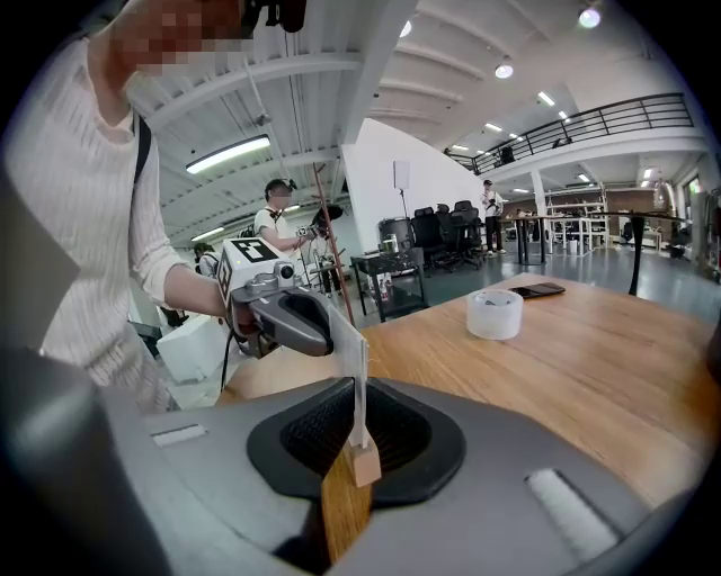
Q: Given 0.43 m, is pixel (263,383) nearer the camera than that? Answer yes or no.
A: yes
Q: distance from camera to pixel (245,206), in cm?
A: I'd say 376.8 cm.
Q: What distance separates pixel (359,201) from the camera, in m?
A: 2.541 m.
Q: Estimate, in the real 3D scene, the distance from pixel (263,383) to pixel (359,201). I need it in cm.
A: Around 278.9 cm, point to point.
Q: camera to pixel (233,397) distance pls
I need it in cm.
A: It's roughly 23.9 cm from the lens.
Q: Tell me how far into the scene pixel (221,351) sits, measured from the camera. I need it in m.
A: It's roughly 1.897 m from the lens.
